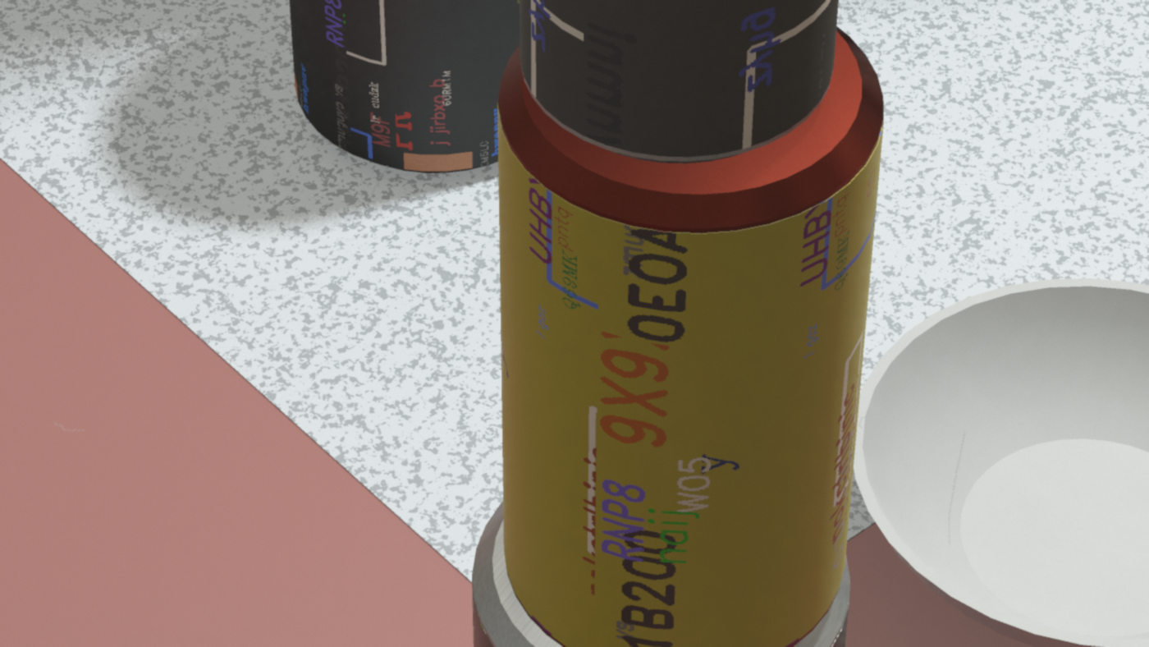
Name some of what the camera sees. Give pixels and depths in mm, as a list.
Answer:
- can [684,373]: 585 mm

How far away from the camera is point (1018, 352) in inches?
35.01

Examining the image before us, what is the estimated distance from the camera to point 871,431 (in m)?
0.85

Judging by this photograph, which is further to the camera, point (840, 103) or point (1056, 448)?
point (1056, 448)

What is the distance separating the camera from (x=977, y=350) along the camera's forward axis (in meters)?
0.89

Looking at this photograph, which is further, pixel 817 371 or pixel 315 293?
pixel 315 293

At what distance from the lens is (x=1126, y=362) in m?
0.89

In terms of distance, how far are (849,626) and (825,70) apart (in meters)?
0.30

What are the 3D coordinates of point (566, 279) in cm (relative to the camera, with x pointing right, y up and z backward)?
(-0.1, 0.7, -58.0)

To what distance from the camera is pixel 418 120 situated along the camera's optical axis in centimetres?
94.7

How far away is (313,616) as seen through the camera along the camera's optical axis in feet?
2.79

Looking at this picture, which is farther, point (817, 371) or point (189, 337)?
point (189, 337)

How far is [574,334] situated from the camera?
587 mm

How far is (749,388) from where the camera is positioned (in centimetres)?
59.0

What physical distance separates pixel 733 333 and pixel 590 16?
6.5 cm

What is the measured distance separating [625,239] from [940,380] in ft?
1.07

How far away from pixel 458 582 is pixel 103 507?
0.311 feet

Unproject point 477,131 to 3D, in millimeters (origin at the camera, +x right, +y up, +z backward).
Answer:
(-27, 53, -953)
